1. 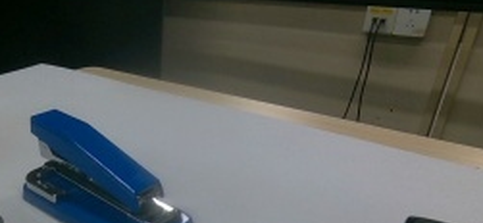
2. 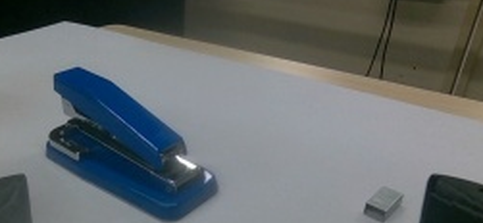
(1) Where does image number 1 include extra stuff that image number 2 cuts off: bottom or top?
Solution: top
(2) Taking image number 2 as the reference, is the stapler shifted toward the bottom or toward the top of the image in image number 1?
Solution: toward the bottom
